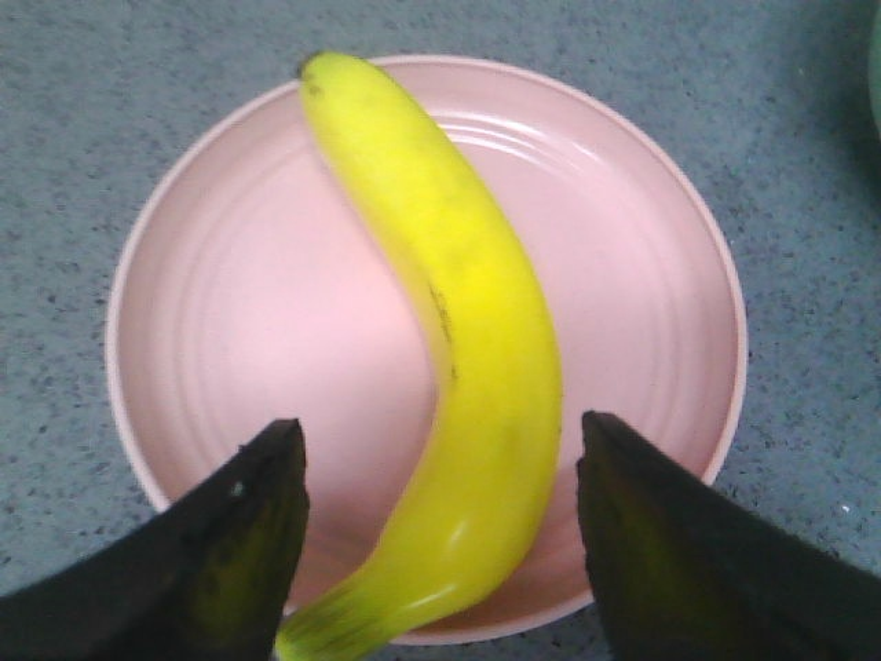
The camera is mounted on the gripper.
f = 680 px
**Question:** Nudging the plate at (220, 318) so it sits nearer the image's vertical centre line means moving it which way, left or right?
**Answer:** right

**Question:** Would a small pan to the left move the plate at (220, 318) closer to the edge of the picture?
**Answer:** no

